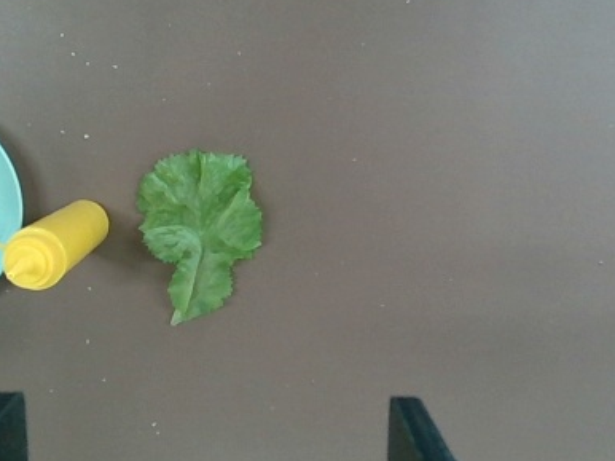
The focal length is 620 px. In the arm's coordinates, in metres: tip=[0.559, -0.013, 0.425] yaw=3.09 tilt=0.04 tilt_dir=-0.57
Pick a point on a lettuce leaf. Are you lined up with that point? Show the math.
Lettuce leaf: at (203, 216)
Where the gripper would land: (254, 207)
Gap right in the image ≈ -0.048 m
Gap up in the image ≈ -0.007 m
Image right, in the arm's axes = (cos(yaw), sin(yaw)) = (cos(3.09), sin(3.09)) = (-0.999, 0.052)
Image up, in the arm's axes = (-sin(yaw), cos(yaw)) = (-0.052, -0.999)
Move = gap right × image right + gap up × image up = -0.048 × (-0.999, 0.052) + (-0.007) × (-0.052, -0.999) = (0.048, 0.004) m
New position = tip + move = (0.559, -0.013) + (0.048, 0.004) = (0.607, -0.009) m
Distance to move = √(0.048² + 0.004²) = 0.048 m
Lined up (within 0.02 m)? 0.048 ≥ 0.02, so no
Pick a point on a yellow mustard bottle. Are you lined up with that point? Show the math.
Yellow mustard bottle: at (47, 248)
Where the gripper would land: (254, 207)
Gap right in the image ≈ -0.149 m
Gap up in the image ≈ -0.011 m
Image right, in the arm's axes = (cos(yaw), sin(yaw)) = (cos(3.09), sin(3.09)) = (-0.999, 0.052)
Image up, in the arm's axes = (-sin(yaw), cos(yaw)) = (-0.052, -0.999)
Move = gap right × image right + gap up × image up = -0.149 × (-0.999, 0.052) + (-0.011) × (-0.052, -0.999) = (0.149, 0.003) m
New position = tip + move = (0.559, -0.013) + (0.149, 0.003) = (0.708, -0.010) m
Distance to move = √(0.149² + 0.003²) = 0.149 m
Lined up (within 0.02 m)? 0.149 ≥ 0.02, so no
